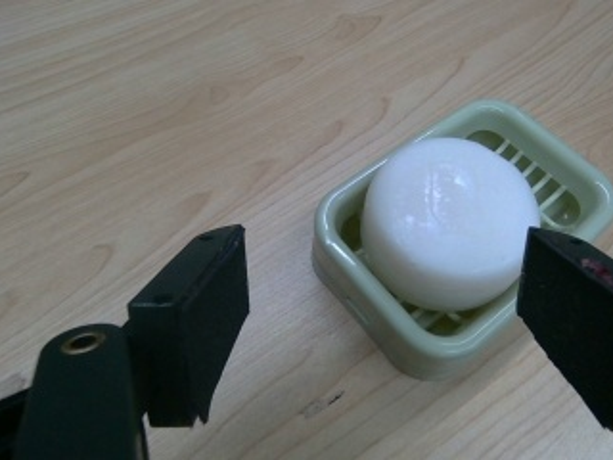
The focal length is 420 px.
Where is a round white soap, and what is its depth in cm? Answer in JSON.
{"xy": [449, 219], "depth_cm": 14.7}
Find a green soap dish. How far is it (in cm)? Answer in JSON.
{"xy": [577, 177], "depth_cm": 19.0}
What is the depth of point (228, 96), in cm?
23.9
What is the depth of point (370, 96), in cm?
24.5
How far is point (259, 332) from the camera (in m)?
0.18
